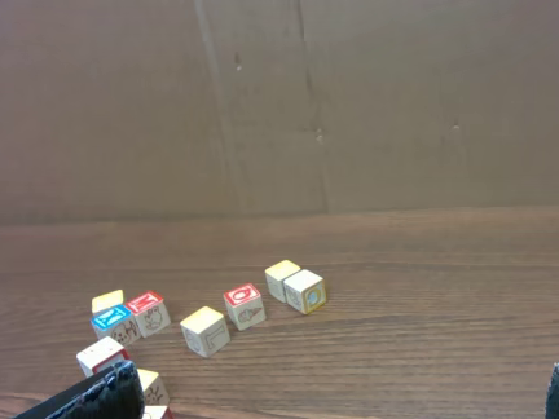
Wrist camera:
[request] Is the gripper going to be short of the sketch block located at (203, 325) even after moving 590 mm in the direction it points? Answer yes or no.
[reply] no
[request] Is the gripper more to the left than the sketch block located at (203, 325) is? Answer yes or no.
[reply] no
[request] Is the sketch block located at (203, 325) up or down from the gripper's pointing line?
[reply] down
